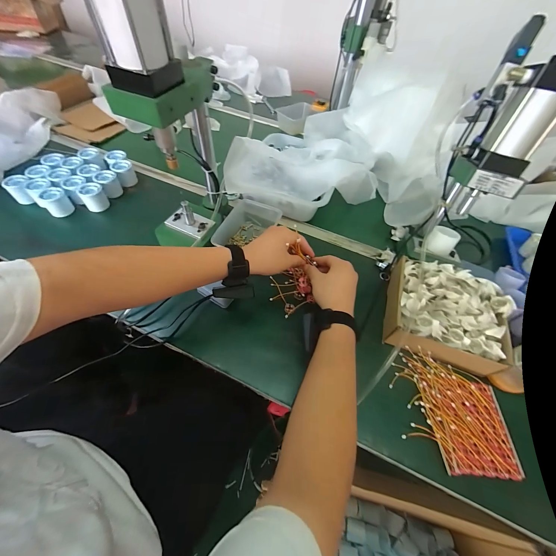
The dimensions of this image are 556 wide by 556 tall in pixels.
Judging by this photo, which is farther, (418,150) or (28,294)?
(418,150)

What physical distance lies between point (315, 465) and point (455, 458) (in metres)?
0.240

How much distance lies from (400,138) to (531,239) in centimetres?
44.9

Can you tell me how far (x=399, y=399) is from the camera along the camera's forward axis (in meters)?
0.448

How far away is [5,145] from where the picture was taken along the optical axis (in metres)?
0.743

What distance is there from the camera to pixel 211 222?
0.591 m

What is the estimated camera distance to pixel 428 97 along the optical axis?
25.21 inches

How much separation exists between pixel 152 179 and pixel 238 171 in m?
0.288

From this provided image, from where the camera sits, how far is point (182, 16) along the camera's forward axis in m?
1.137

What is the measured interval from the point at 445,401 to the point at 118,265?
21.64 inches

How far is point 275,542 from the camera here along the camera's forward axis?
0.218 meters

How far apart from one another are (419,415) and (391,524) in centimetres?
62.0

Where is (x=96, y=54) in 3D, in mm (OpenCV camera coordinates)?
(-1167, -1438, 1627)

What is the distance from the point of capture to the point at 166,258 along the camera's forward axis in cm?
37.1

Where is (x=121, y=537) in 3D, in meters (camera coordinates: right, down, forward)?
(-0.218, 0.362, 0.354)

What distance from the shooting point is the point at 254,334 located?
0.505 metres

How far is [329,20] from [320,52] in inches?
8.51

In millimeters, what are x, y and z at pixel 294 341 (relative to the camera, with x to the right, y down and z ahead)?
(33, 123, 492)

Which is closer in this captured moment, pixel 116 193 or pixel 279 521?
pixel 279 521

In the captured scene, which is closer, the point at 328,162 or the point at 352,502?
the point at 328,162

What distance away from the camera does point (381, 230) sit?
74.2 centimetres

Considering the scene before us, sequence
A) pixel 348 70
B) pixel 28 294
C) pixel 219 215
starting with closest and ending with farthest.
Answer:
pixel 28 294, pixel 219 215, pixel 348 70

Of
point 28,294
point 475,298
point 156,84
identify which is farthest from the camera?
point 475,298
